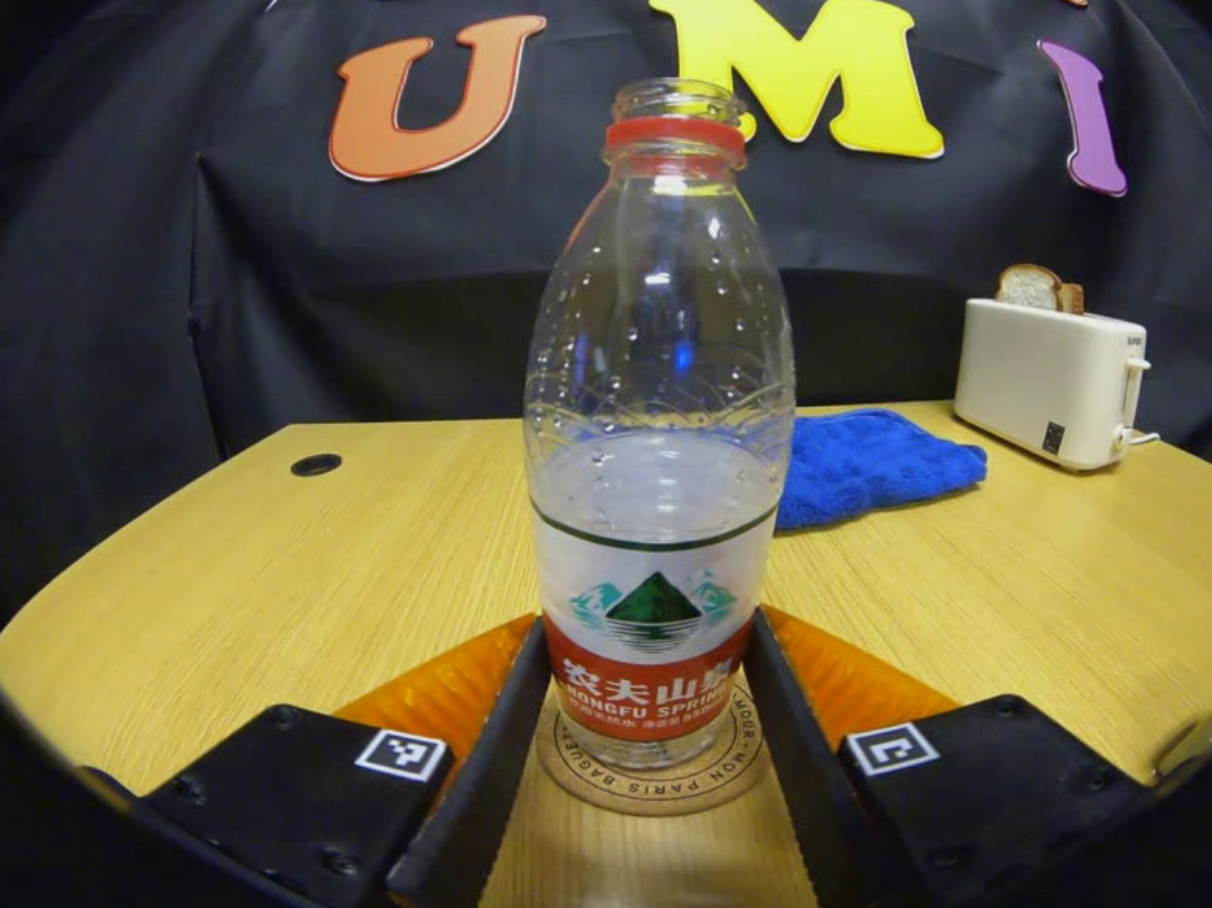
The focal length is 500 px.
To grasp the bottle, the gripper must open about 5.5 centimeters.
Comparing the round coaster with the white toaster, the object at greater depth is the white toaster.
Comparing the blue cloth with the bottle, the nearer to the camera is the bottle.
